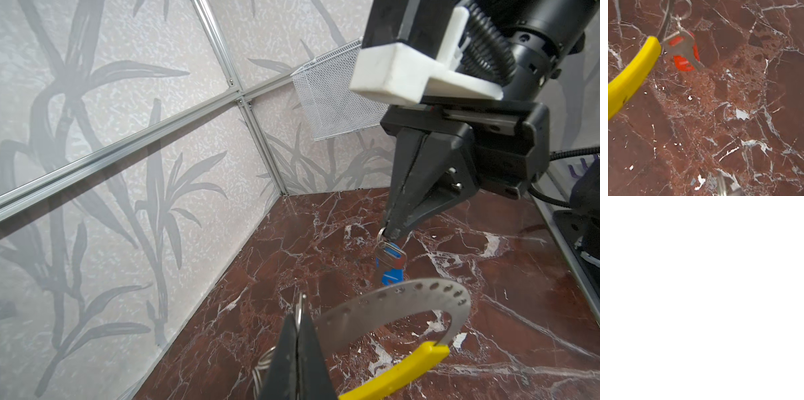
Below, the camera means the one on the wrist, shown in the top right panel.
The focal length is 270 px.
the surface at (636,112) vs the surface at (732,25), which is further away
the surface at (732,25)
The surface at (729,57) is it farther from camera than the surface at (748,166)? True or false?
true
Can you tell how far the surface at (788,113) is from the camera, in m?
0.402 metres
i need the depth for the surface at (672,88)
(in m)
0.412 metres
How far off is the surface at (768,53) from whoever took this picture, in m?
0.447 metres
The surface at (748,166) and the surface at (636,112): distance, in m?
0.167 metres
